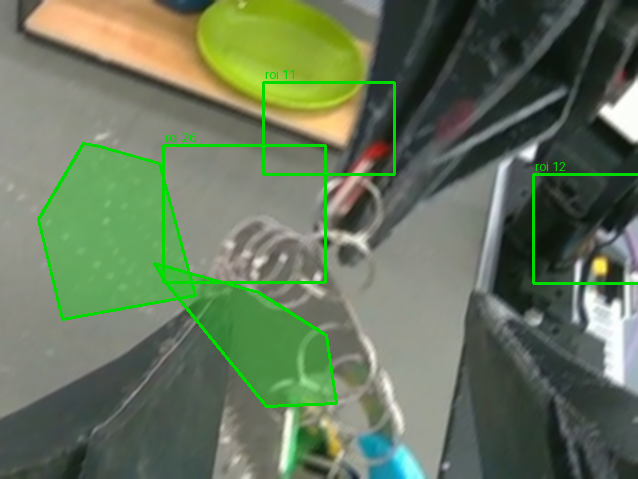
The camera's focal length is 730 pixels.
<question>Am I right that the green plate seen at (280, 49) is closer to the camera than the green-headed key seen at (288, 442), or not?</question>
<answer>no</answer>
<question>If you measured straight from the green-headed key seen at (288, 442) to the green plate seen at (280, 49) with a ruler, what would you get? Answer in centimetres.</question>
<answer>48.4cm</answer>
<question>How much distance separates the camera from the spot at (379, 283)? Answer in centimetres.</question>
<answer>54.7cm</answer>
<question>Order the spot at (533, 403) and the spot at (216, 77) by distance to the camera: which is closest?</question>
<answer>the spot at (533, 403)</answer>
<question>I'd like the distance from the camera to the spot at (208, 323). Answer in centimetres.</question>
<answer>12.8cm</answer>
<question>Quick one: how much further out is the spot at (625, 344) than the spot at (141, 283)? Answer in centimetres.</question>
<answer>9.3cm</answer>
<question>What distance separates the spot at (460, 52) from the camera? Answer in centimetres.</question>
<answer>16.7cm</answer>
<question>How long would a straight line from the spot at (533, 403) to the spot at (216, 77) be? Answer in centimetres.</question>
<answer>55.8cm</answer>
